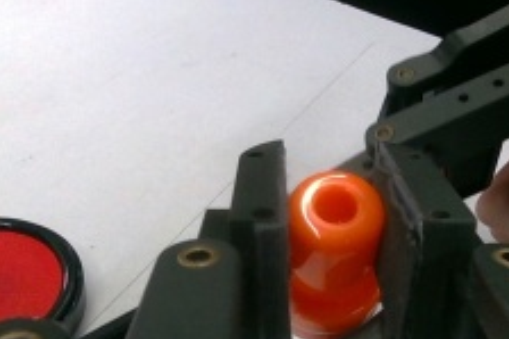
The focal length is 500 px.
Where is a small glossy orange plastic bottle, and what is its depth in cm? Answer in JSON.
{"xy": [335, 258], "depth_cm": 9.7}
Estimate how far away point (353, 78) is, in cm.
35.0
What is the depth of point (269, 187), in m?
0.090
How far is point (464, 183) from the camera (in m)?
0.151
